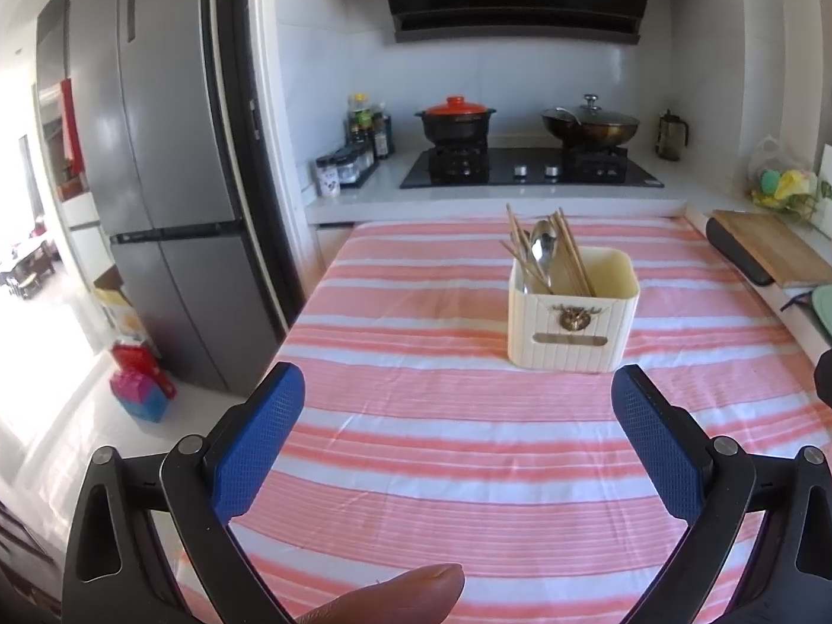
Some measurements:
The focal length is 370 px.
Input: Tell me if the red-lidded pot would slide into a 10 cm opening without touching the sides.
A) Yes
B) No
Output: B
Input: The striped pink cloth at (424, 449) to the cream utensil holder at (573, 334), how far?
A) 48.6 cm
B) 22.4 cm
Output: B
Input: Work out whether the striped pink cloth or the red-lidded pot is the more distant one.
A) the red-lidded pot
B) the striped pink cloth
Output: A
